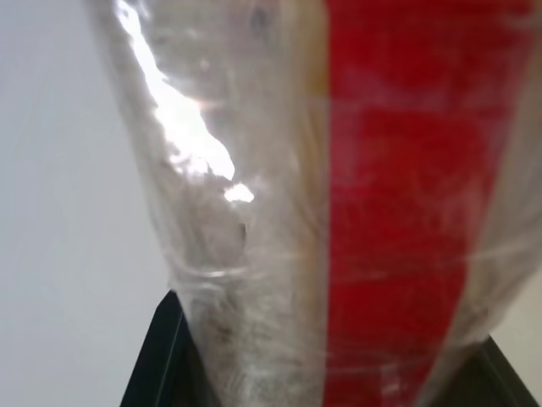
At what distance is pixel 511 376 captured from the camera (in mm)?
65

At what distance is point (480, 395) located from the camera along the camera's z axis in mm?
70

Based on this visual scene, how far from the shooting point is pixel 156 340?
0.218 feet

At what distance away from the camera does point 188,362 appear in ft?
0.219

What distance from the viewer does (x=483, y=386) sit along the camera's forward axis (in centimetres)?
6.8

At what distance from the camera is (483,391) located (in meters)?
0.069
